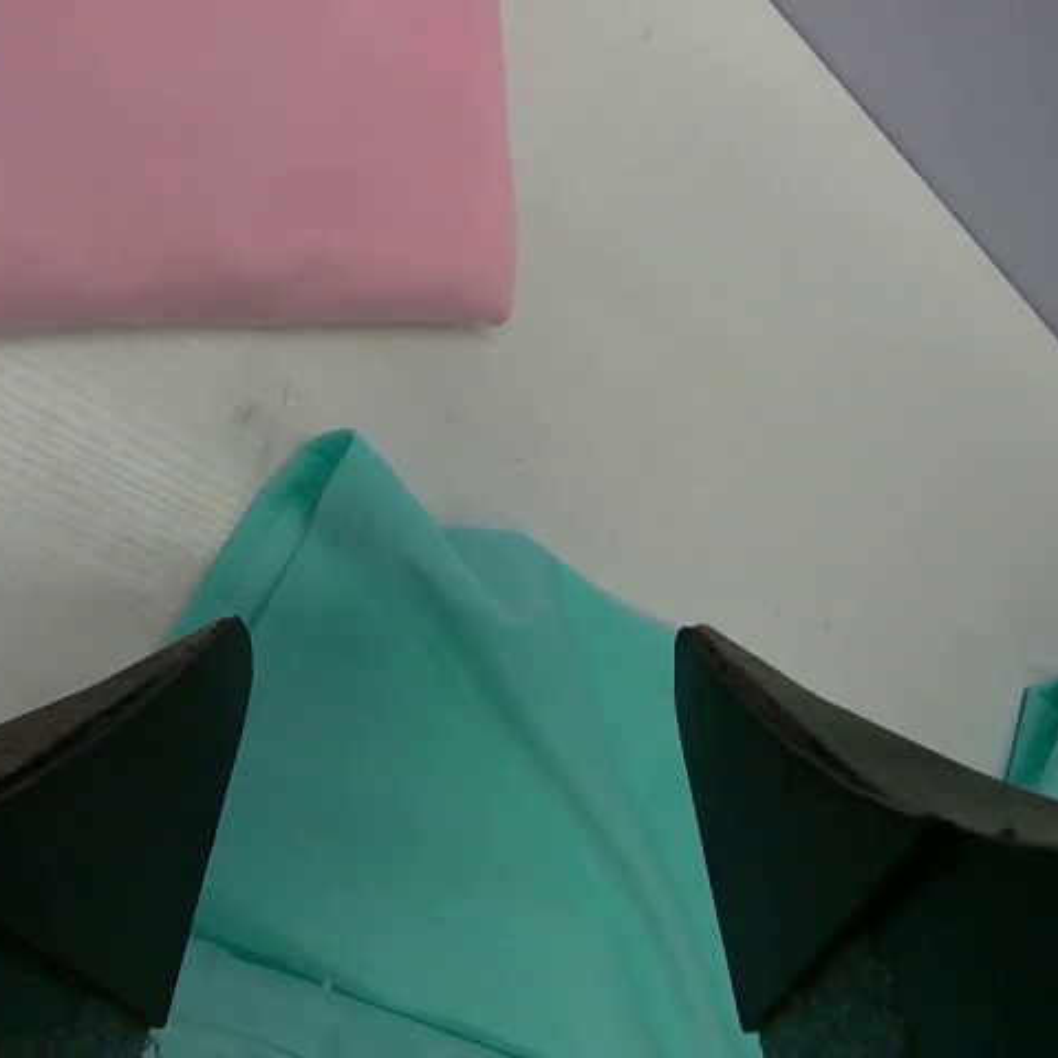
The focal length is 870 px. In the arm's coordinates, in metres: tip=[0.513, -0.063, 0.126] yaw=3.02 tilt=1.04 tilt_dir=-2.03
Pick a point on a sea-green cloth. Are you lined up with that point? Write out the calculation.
Sea-green cloth: at (457, 849)
Where the gripper would land if it went straight down: (294, 619)
Error right in the picture ~ 0.052 m
Error up in the picture ~ -0.069 m
Picture right, in the arm's axes = (cos(yaw), sin(yaw)) = (cos(3.02), sin(3.02)) = (-0.993, 0.121)
Picture up, in the arm's axes = (-sin(yaw), cos(yaw)) = (-0.121, -0.993)
Move = error right * picture right + error up * picture up = 0.052 * (-0.993, 0.121) + (-0.069) * (-0.121, -0.993) = (-0.043, 0.075) m
Target = tip + move = (0.513, -0.063) + (-0.043, 0.075) = (0.470, 0.012) m
Distance to move = sqrt((-0.043)**2 + 0.075**2) = 0.086 m
Lined up (within 0.02 m)? 0.086 >= 0.02, so no
